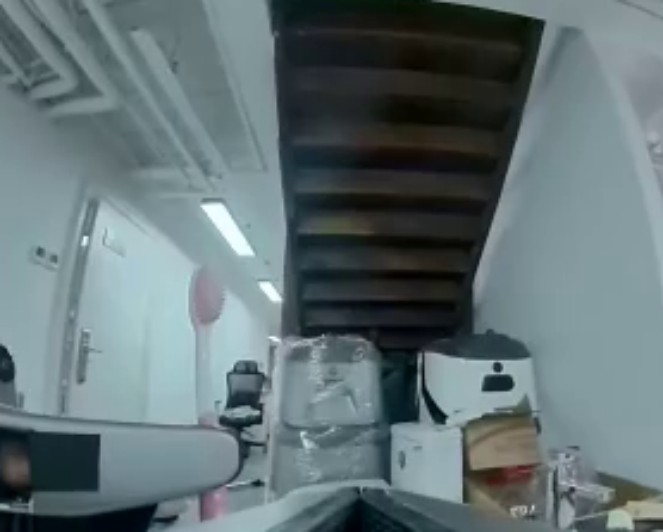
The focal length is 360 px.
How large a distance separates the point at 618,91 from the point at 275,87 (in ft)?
5.10

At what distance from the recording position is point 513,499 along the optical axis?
42.34 inches

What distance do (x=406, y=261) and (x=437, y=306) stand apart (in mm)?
582

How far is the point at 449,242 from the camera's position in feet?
7.86

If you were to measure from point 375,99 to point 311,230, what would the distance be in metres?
0.89

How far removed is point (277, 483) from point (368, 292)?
1.55 metres

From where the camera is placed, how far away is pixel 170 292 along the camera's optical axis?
10.648 ft

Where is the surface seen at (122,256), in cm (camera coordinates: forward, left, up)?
(255.0, 156.5, 10.5)

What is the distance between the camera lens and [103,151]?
2.36 meters

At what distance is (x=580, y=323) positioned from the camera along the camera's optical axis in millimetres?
1356

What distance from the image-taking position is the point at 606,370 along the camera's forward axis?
1148 mm

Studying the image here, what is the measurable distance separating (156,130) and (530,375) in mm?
2723

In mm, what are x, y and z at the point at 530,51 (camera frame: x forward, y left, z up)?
(1531, -946, 1091)

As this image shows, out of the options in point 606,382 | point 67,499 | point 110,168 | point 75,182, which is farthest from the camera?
point 110,168

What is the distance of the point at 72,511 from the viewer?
90 millimetres

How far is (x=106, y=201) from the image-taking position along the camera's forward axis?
236.2 centimetres

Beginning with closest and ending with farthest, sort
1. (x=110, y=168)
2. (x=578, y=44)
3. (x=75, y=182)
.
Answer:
(x=578, y=44)
(x=75, y=182)
(x=110, y=168)

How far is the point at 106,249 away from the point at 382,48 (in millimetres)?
2151

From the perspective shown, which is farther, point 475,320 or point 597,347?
point 475,320

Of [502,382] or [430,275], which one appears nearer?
[502,382]

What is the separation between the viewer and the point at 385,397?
5.497ft

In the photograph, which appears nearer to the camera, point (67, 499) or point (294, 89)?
point (67, 499)

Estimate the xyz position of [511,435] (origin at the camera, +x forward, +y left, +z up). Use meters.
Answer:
(1.222, -0.717, -0.662)
